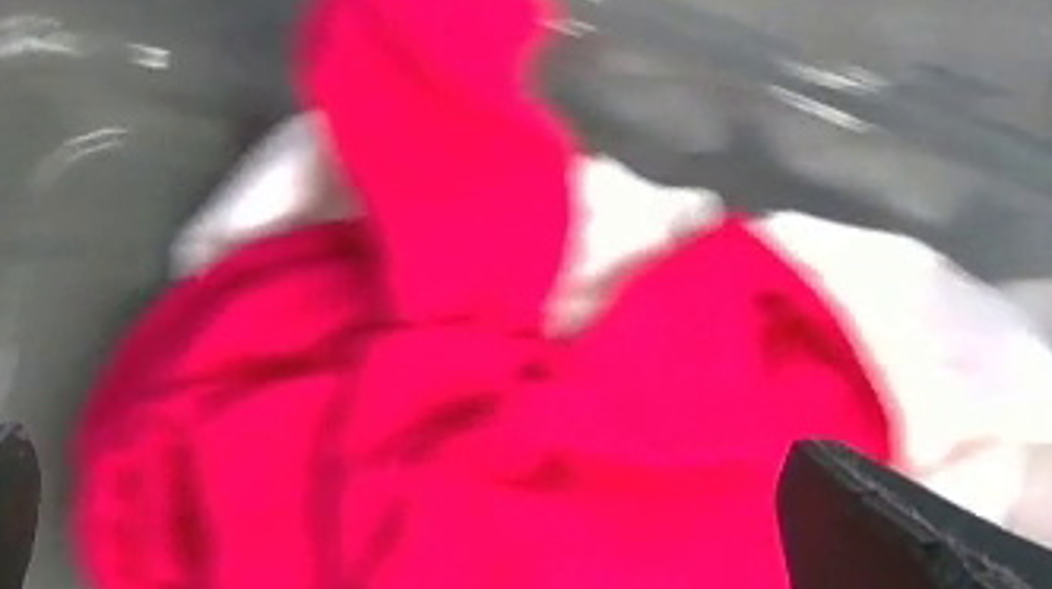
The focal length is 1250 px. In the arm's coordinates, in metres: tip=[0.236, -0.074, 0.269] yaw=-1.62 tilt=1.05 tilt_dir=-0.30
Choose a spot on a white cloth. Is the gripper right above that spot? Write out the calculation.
White cloth: at (1002, 429)
Spot straight below the gripper: (132, 450)
Offset right in the picture ≈ 0.290 m
Offset up in the picture ≈ 0.005 m
Picture right, in the arm's axes = (cos(yaw), sin(yaw)) = (cos(-1.62), sin(-1.62)) = (-0.049, -0.999)
Picture up, in the arm's axes = (-sin(yaw), cos(yaw)) = (0.999, -0.049)
Move = offset right × picture right + offset up × picture up = 0.290 × (-0.049, -0.999) + 0.005 × (0.999, -0.049) = (-0.009, -0.290) m
Goal = tip + move = (0.236, -0.074) + (-0.009, -0.290) = (0.227, -0.364) m
Length of the move = √((-0.009)² + (-0.290)²) = 0.290 m
Lined up (within 0.02 m)? 0.290 ≥ 0.02, so no
